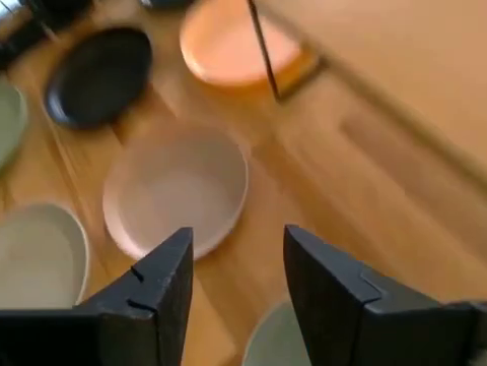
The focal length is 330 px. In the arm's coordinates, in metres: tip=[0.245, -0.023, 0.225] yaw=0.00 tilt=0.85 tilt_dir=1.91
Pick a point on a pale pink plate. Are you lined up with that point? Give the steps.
Pale pink plate: at (177, 190)
Where the gripper would land if lowered straight down: (308, 300)
Gap right in the image ≈ -0.143 m
Gap up in the image ≈ 0.134 m
Image right, in the arm's axes = (cos(yaw), sin(yaw)) = (cos(0.00), sin(0.00)) = (1.000, 0.000)
Image up, in the arm's axes = (-sin(yaw), cos(yaw)) = (0.000, 1.000)
Move = gap right × image right + gap up × image up = -0.143 × (1.000, 0.000) + 0.134 × (0.000, 1.000) = (-0.143, 0.134) m
New position = tip + move = (0.245, -0.023) + (-0.143, 0.134) = (0.102, 0.111) m
Distance to move = √((-0.143)² + 0.134²) = 0.196 m
Lined up (within 0.02 m)? 0.196 ≥ 0.02, so no
